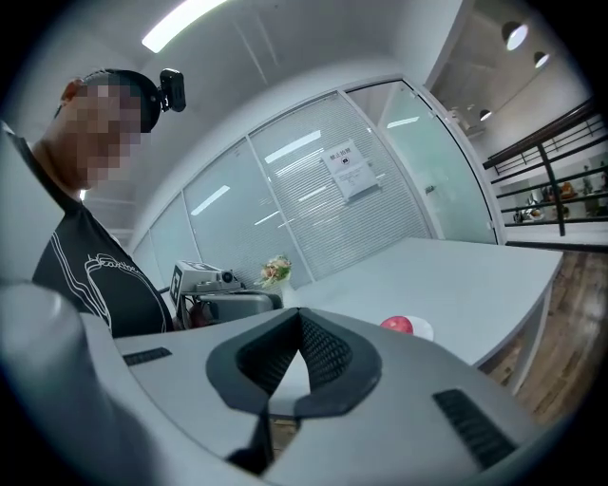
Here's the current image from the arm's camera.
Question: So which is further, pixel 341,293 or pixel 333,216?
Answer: pixel 333,216

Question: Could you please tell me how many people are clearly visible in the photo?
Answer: Just one person.

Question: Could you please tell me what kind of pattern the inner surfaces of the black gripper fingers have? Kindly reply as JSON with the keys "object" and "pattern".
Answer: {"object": "inner surfaces of the gripper fingers", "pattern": "textured grid of small raised bumps"}

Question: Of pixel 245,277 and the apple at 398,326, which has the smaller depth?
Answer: the apple at 398,326

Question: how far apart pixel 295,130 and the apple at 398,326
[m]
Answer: roughly 1.60 meters

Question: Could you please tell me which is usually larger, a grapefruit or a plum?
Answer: A grapefruit.

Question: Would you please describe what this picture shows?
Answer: A fisheye view from a gripper shows a person in a black T-shirt with a head-mounted camera beside a white table holding flowers and a red fruit on a white plate, with glass partitions behind.

